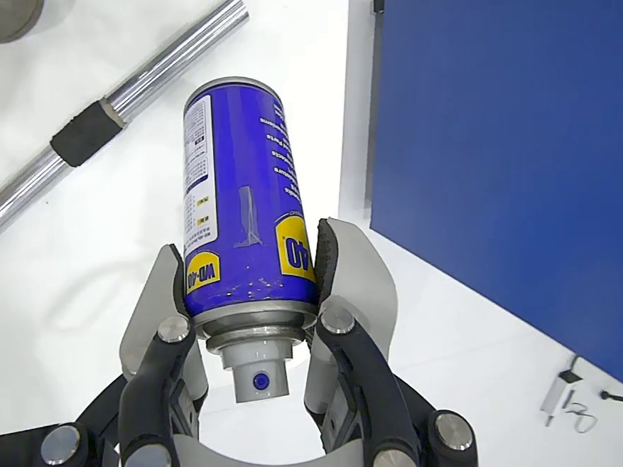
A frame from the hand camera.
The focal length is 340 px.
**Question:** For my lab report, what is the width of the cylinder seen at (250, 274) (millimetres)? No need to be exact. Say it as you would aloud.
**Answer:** Forty millimetres

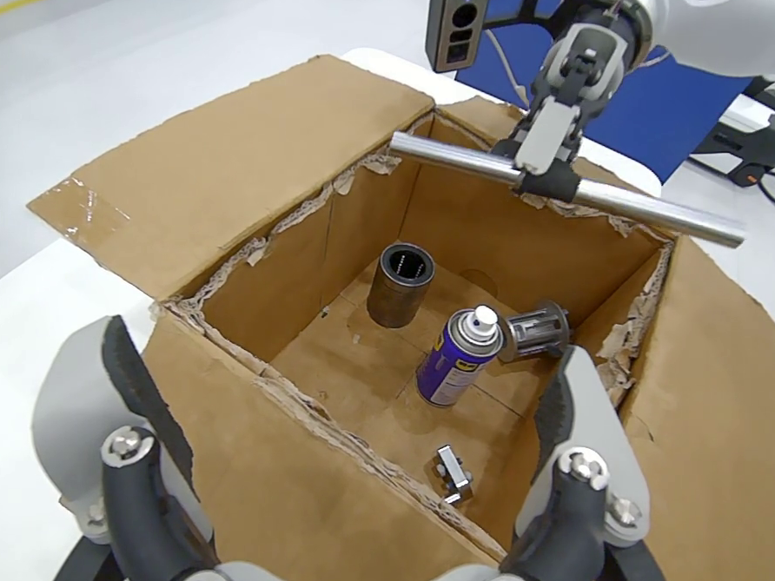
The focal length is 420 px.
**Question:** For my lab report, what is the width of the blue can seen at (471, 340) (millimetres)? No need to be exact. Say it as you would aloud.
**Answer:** Thirty-nine millimetres

